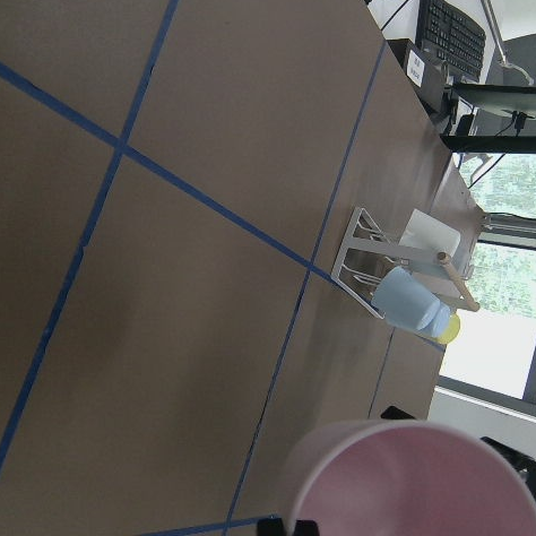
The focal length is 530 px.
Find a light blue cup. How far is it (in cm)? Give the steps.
Position in the image: (409, 307)
Edges: (380, 282), (429, 323)
Apparent size = √((429 − 380)² + (323 − 282)²) = 64 px
True size ≈ 9.8 cm
Depth = focal length × true size ÷ apparent size = 530 × 9.8 ÷ 64 = 81.2 cm
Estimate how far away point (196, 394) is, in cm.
65.4
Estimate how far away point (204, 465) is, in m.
0.69
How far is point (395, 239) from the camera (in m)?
1.03
